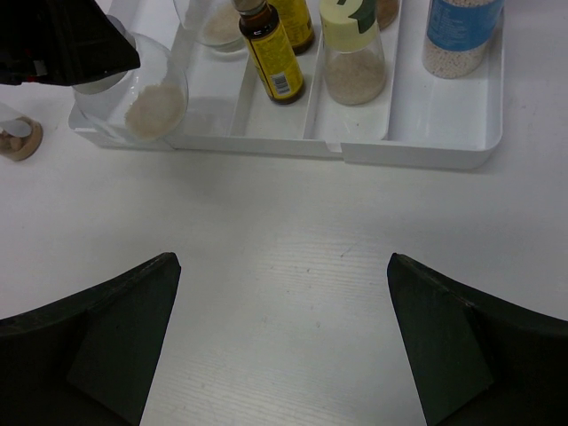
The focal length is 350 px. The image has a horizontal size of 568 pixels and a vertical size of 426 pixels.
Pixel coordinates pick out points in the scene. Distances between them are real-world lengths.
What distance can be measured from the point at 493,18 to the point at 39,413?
37.6cm

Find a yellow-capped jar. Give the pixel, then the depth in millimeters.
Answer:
[351,53], 309 millimeters

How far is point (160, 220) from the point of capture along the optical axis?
40.0 centimetres

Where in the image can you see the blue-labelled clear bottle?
(461,31)

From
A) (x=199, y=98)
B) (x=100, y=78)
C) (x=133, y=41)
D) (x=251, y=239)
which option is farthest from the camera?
(x=199, y=98)

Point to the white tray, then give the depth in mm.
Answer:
(417, 160), 328 mm

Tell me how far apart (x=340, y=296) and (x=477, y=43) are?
0.858ft

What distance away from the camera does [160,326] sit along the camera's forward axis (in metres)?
0.130

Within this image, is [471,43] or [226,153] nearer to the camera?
[471,43]

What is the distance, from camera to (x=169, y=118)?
0.340 m

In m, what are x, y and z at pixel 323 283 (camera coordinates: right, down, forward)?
(0.041, 0.068, 0.333)

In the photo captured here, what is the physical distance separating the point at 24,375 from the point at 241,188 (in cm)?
32.5

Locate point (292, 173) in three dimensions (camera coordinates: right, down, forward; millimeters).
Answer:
(12, -41, 374)

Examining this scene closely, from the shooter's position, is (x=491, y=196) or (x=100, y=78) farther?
(x=491, y=196)

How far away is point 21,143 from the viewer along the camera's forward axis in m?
0.468

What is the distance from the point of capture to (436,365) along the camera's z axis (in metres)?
0.100

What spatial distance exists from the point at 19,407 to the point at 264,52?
0.316 meters

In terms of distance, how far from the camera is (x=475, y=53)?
324 mm

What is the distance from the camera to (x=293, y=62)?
0.350 metres

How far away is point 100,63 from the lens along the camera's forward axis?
26.3 cm
